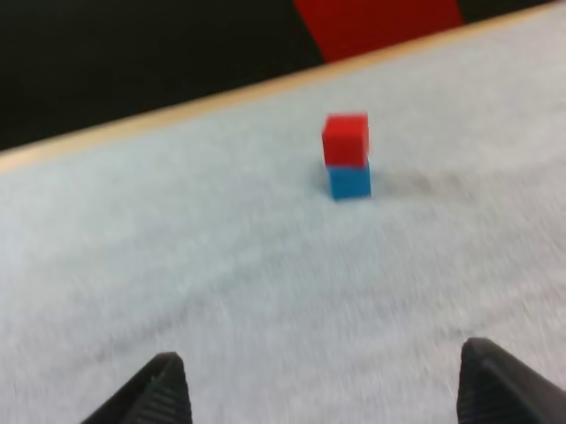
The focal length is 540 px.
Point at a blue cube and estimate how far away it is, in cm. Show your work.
Position in the image: (348, 180)
Edges: (329, 184), (370, 180)
Size in the image = sqrt((370 - 329)^2 + (184 - 180)^2) = 41 px
True size ≈ 4.0 cm
Distance from the camera = focal length * true size / size in the image = 540 * 4.0 / 41 = 52.7 cm
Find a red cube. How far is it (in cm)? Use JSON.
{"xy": [345, 140], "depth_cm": 49.9}
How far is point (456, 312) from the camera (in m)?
0.424
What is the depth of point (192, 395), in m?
0.397
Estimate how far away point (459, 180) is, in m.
0.545
